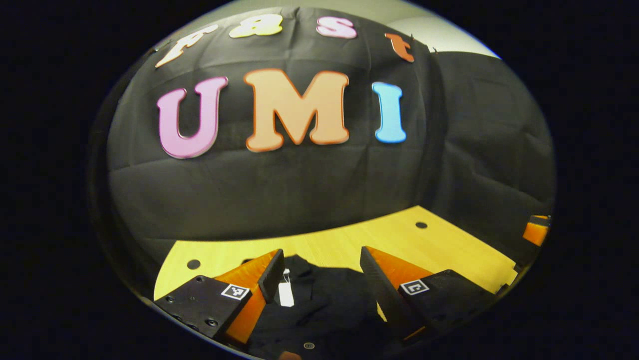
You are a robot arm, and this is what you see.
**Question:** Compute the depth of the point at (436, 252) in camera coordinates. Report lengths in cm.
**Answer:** Approximately 36.0 cm.

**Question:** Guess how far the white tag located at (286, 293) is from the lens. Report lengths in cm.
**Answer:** Approximately 26.4 cm.

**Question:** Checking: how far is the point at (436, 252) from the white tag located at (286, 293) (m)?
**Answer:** Approximately 0.466 m.

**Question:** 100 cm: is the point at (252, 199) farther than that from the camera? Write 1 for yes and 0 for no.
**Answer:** 0

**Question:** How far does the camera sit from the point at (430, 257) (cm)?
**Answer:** Approximately 34.7 cm.

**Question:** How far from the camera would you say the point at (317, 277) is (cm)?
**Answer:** Approximately 32.3 cm.

